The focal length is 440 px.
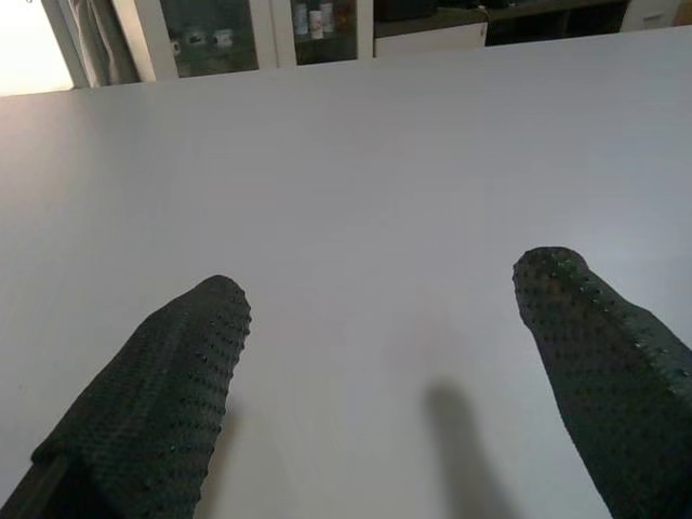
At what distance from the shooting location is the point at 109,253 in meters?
0.225

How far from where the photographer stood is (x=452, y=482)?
0.121 meters

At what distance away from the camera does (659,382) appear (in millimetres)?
61

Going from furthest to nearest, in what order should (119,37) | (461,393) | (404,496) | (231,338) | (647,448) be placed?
(119,37) > (461,393) > (404,496) > (231,338) > (647,448)

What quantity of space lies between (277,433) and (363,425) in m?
0.027

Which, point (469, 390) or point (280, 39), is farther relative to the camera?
point (280, 39)

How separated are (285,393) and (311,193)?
6.13 inches

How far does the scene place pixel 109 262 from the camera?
218mm

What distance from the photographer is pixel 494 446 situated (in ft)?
0.425

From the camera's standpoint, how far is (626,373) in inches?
2.61

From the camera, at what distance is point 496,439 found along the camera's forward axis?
13.2 centimetres

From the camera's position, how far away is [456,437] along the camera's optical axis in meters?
0.133

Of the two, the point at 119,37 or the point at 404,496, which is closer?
the point at 404,496

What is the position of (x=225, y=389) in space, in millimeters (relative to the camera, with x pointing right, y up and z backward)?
(-24, -26, -86)

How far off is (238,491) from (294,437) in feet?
0.070

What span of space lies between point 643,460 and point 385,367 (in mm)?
100

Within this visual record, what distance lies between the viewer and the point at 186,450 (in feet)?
0.220

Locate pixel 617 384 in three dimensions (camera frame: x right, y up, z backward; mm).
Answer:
(41, -19, -67)

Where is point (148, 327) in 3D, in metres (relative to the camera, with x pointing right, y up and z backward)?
(-0.033, -0.011, -0.072)

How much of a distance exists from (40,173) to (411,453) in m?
0.330

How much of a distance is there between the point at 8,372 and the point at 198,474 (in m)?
0.134

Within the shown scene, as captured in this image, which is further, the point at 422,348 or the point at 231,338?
the point at 422,348

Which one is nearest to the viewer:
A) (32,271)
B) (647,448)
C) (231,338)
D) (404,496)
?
(647,448)
